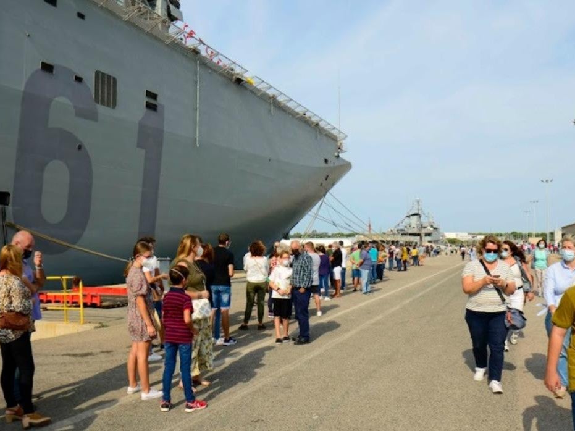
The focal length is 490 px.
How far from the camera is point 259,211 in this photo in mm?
24701

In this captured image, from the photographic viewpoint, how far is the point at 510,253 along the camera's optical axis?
6821 millimetres

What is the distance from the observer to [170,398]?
16.9 ft

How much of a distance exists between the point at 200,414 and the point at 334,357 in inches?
108

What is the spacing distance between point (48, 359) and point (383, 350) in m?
4.96

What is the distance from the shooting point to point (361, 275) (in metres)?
17.2

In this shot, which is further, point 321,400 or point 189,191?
point 189,191

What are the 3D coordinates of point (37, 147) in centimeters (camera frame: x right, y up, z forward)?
(-679, 184, 1317)

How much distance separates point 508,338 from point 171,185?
506 inches

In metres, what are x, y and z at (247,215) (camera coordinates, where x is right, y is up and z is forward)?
(-1.96, -0.02, 23.86)

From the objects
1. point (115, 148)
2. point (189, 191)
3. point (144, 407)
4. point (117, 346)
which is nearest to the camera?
point (144, 407)

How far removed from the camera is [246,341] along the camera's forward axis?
838 cm

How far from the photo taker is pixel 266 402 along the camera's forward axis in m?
5.03

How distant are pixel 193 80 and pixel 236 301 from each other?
10093mm

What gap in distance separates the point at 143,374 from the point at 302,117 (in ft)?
84.1

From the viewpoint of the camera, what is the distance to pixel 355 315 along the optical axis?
1136cm

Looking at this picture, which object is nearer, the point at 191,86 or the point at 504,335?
the point at 504,335

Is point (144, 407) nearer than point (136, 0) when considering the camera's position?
Yes

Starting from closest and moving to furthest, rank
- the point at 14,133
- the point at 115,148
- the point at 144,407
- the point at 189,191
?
the point at 144,407 < the point at 14,133 < the point at 115,148 < the point at 189,191

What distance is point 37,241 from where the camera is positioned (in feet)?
43.9

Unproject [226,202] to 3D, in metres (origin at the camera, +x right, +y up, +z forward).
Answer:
(-2.67, 0.56, 21.60)

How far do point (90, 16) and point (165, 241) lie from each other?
26.4 feet

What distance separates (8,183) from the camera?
496 inches
